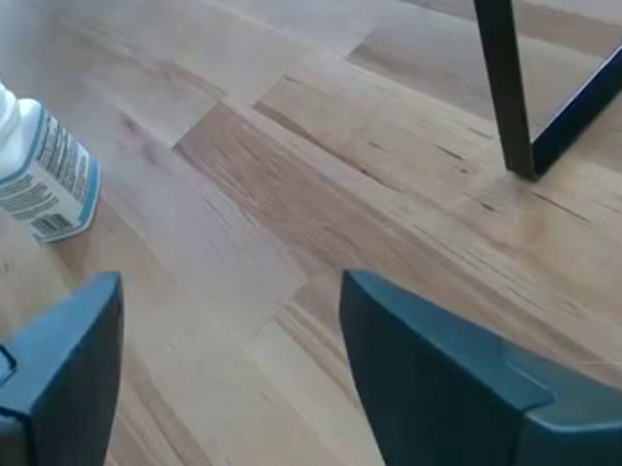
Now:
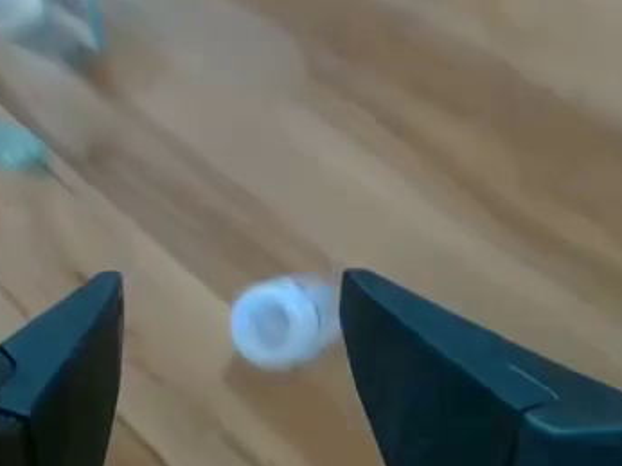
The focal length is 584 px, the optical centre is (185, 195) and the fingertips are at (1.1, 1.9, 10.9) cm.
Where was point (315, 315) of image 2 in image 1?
out of view
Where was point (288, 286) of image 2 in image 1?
out of view
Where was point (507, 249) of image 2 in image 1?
out of view
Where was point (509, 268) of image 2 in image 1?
out of view
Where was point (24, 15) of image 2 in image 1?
[1, 167]
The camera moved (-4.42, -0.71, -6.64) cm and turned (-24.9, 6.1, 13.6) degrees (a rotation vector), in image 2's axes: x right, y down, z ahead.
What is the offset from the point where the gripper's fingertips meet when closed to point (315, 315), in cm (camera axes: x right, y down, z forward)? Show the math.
Same point in image 1: out of view, so can't triangulate
Depth by eye ~ 22.7 cm
Right of the camera = (x - centre x) * depth / focal length = (315 - 185) * 22.7 / 584 = 5.1 cm
Down from the camera = (y - centre y) * depth / focal length = (315 - 195) * 22.7 / 584 = 4.7 cm
From the fingertips = (right, down, depth) - fingertips = (5.1, 4.7, 22.7) - (1.1, 1.9, 10.9) = (4.0, 2.8, 11.8) cm
If I closed now, would that point be between the fingertips? no
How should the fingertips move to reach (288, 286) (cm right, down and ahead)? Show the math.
Same point in image 1: out of view, so can't triangulate
Depth by eye ~ 22.8 cm
Right of the camera = (x - centre x) * depth / focal length = (288 - 185) * 22.8 / 584 = 4.0 cm
Down from the camera = (y - centre y) * depth / focal length = (286 - 195) * 22.8 / 584 = 3.6 cm
From the fingertips = (right, down, depth) - fingertips = (4.0, 3.6, 22.8) - (1.1, 1.9, 10.9) = (2.9, 1.7, 11.9) cm
If I closed now, would that point be between the fingertips? no
